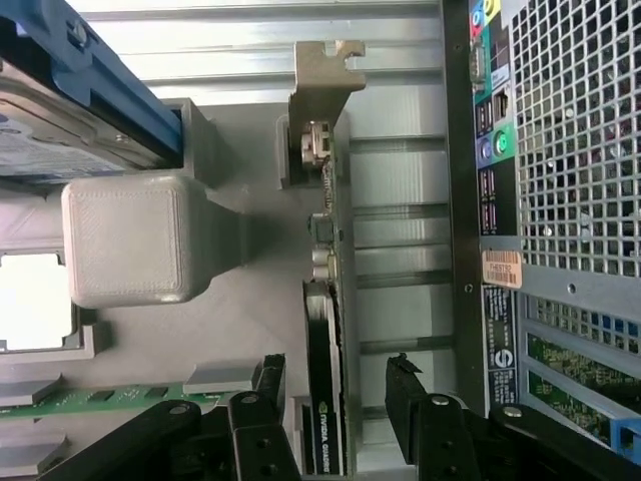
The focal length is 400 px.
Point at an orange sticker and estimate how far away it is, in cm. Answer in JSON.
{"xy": [503, 272], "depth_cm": 19.5}
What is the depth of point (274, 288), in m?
0.230
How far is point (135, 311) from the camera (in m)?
0.224
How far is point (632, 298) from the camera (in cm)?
12.1
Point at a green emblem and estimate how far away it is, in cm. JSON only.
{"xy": [323, 407], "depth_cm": 15.3}
